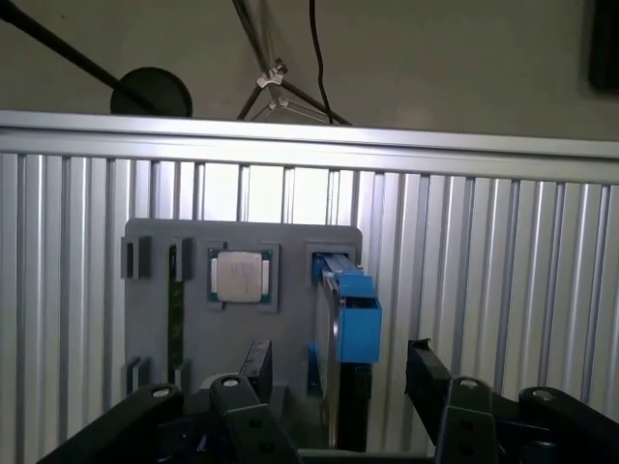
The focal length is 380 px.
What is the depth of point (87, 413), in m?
0.338
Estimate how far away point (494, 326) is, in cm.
33.9
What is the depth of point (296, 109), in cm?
103.1
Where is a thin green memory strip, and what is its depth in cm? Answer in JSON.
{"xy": [175, 287], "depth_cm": 31.5}
